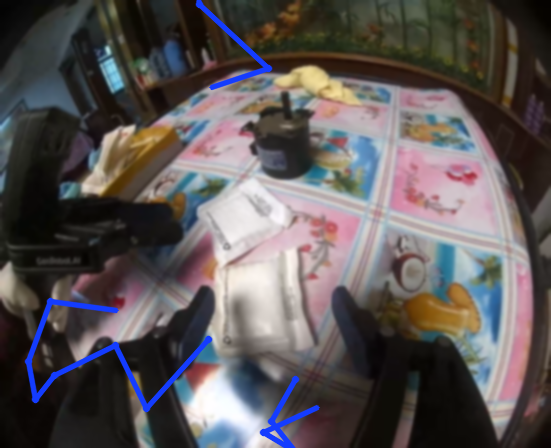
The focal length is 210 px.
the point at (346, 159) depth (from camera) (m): 0.224
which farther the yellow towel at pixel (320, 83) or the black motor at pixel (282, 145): yellow towel
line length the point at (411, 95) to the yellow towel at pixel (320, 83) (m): 0.225
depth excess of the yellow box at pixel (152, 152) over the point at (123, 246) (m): 0.149
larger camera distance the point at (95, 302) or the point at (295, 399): point at (95, 302)
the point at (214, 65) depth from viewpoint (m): 1.122
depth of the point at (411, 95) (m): 0.327
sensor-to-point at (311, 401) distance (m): 0.101
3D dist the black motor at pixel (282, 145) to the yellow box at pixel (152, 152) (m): 0.202
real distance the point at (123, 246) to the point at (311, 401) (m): 0.152
